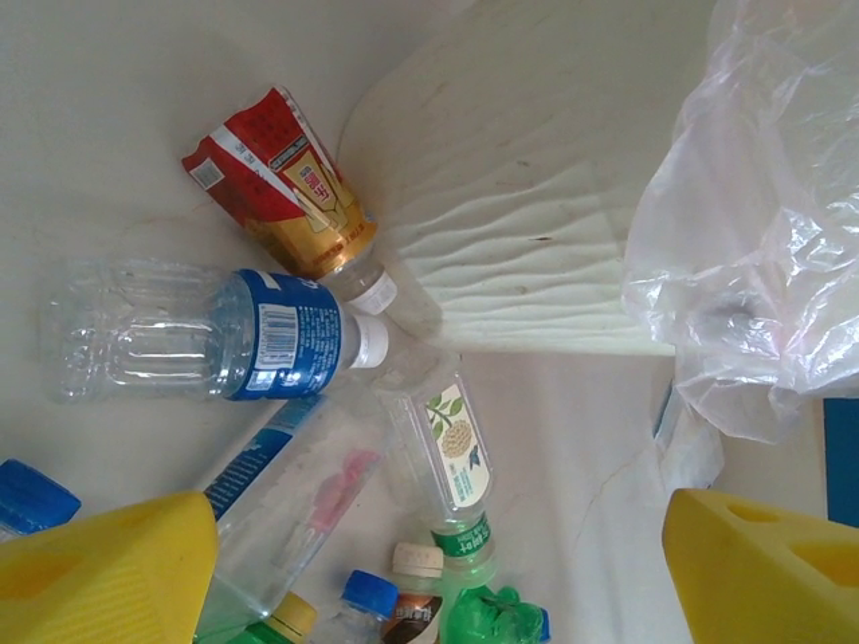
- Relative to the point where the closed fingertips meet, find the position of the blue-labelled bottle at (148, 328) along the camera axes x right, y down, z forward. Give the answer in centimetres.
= -11.2, -3.2, 11.3
